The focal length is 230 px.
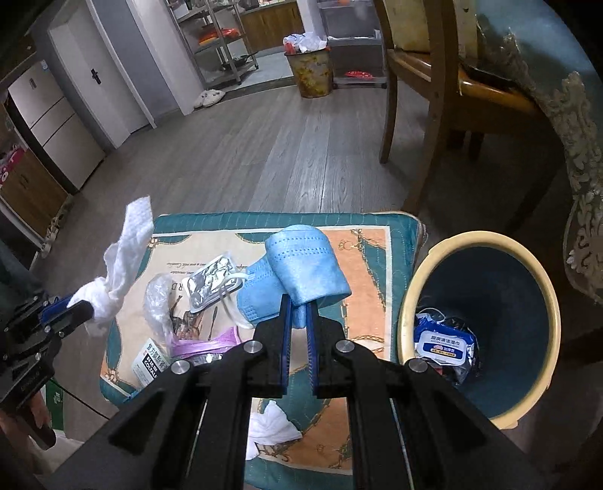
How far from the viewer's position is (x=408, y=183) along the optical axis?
65.2cm

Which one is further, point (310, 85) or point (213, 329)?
point (310, 85)

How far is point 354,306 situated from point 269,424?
0.583 feet

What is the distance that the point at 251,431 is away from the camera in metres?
0.203

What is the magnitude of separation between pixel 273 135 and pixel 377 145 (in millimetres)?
464

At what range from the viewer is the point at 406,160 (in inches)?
27.86

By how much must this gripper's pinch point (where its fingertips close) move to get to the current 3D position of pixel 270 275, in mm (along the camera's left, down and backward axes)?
(19, -19, -9)

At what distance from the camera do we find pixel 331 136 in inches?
34.05

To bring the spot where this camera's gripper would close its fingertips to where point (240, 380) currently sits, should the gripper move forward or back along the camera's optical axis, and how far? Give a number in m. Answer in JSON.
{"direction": "back", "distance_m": 0.069}

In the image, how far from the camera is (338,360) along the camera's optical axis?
0.241 feet

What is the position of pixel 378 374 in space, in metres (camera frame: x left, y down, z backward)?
(-0.024, 0.039, -0.060)

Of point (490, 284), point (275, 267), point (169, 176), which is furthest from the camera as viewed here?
point (169, 176)

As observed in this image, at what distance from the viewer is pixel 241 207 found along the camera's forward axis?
0.751 m

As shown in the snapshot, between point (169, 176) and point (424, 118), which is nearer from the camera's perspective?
point (424, 118)

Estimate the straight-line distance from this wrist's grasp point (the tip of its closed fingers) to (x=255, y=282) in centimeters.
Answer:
3.5

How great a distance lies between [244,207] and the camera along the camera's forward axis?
748 millimetres

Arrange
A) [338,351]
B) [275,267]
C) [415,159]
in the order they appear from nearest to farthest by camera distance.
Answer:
[338,351], [275,267], [415,159]

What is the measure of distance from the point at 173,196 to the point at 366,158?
2.649ft

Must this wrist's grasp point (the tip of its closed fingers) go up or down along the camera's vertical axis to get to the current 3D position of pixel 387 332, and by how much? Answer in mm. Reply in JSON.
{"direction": "down", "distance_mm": 63}

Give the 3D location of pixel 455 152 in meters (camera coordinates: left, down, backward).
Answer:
(-0.599, -0.359, -0.683)

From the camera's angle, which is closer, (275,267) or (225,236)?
(275,267)

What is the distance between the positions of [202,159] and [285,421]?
111.1 cm

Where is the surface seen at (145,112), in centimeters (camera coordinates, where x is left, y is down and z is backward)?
(137.0, -120.1, -147.3)

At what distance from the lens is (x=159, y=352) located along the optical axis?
273 mm

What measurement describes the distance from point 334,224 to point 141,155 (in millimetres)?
1724

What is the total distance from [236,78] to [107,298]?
215.7cm

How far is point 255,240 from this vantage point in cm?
36.2
